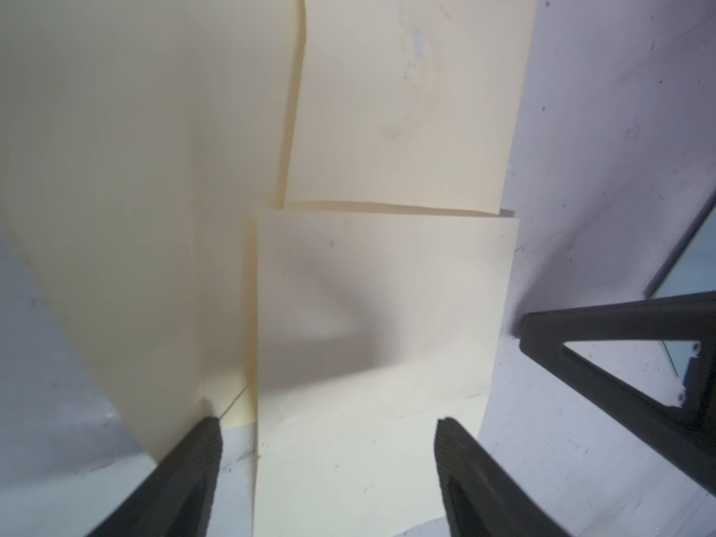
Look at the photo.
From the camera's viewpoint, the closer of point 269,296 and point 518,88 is point 269,296.
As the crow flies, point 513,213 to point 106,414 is 156 millimeters.
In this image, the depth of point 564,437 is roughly 198 millimeters.
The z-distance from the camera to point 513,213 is 129 millimeters.
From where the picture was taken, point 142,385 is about 83 millimeters away.
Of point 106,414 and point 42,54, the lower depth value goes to point 42,54.
